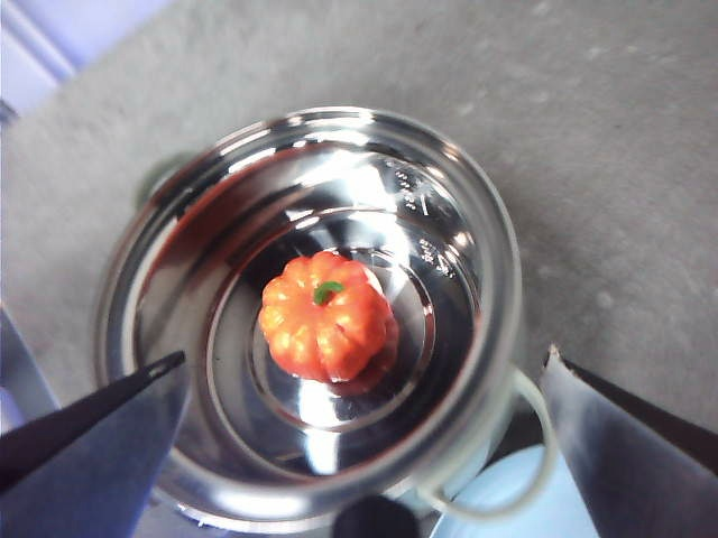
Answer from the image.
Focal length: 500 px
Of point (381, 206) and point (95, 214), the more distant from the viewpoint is point (95, 214).
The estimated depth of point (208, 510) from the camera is 8.8 in.
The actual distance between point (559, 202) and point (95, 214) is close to 17.9 in.
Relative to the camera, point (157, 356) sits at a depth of 12.6 in.
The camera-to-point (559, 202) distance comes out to 15.9 in.
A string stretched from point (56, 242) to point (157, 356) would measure 11.4 in.
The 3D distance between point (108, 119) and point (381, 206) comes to 16.7 in.
